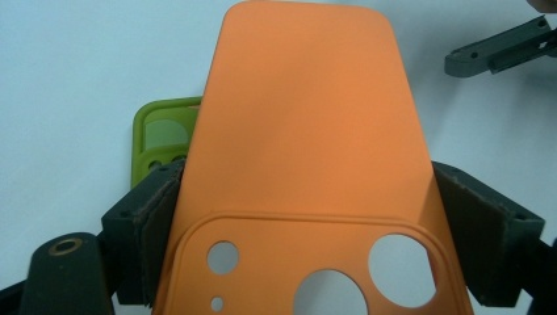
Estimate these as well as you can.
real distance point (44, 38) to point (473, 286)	11.6 inches
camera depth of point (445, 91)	8.9 inches
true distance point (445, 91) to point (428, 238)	7.7 inches
